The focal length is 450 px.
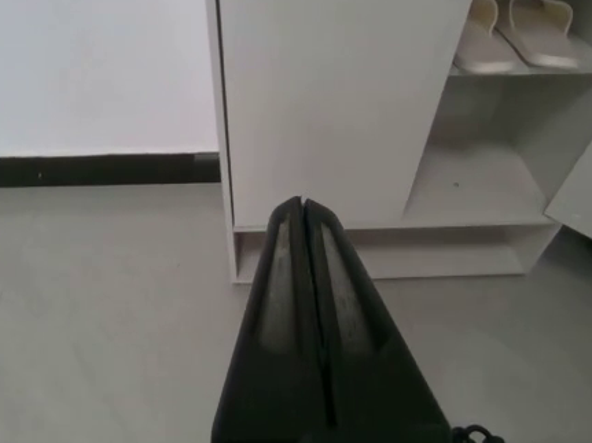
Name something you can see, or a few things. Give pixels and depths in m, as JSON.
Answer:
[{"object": "grey floor", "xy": [33, 338], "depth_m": 0.766}, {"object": "cream slippers", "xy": [491, 39], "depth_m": 0.684}]

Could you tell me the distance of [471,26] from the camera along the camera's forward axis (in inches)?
27.59

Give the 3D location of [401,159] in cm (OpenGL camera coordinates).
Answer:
(15.3, 9.0, -67.4)

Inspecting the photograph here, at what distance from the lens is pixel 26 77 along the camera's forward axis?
0.833m

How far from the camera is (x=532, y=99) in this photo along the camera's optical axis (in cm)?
88.1

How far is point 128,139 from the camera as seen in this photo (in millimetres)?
954

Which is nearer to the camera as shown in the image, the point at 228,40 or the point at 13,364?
the point at 228,40

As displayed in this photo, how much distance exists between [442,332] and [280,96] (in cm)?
53.0

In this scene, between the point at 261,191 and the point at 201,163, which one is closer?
the point at 261,191

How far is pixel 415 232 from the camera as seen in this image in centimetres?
94.1

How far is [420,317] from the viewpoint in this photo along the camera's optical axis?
33.59 inches

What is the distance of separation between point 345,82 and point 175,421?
562 millimetres

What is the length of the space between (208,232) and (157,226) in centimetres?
11.1

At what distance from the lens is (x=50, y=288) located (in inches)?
32.86

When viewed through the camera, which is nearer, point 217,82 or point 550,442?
point 217,82

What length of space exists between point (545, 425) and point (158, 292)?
27.44 inches

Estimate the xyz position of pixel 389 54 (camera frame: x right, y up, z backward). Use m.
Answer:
(0.110, 0.200, -0.550)

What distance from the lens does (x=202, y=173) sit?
3.371 ft
